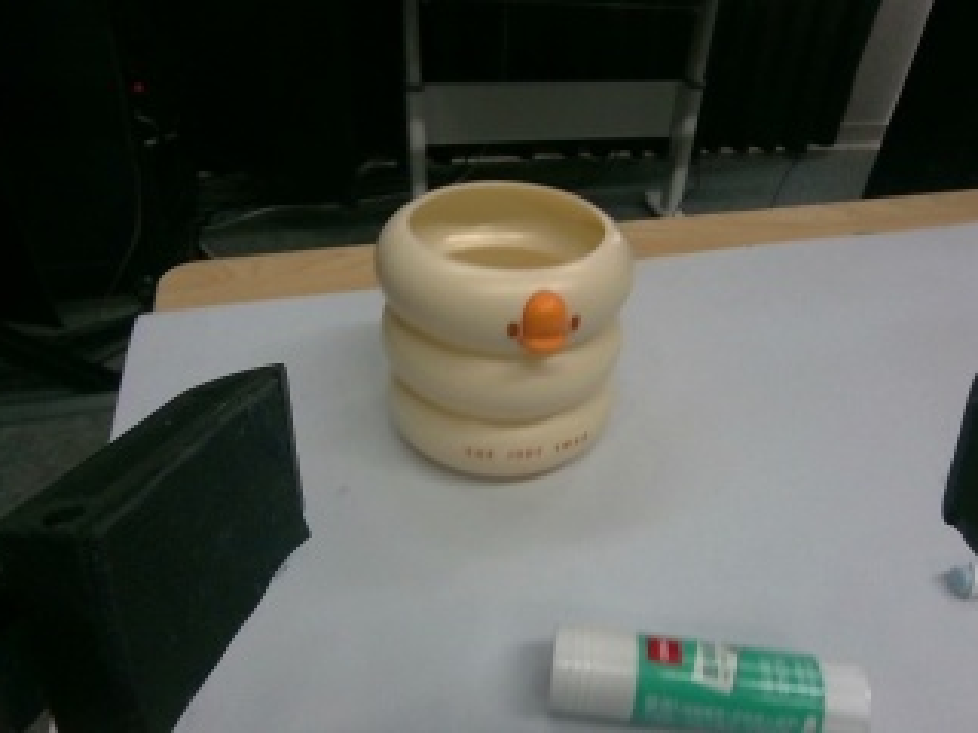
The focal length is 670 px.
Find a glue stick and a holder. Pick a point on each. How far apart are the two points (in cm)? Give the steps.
Glue stick: pixel (707, 682), depth ≈ 19.8 cm
Holder: pixel (502, 334), depth ≈ 23.3 cm
Offset in the image plane ≈ 12.4 cm
Depth offset = 23.3 - 19.8 = 3.5 cm
Straight-line distance = √(offset in the image plane² + depth offset²) = √(12.4² + 3.5²) = 12.9 cm
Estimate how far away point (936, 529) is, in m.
0.28
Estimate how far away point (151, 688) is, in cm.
6.2
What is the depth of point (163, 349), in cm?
33.9
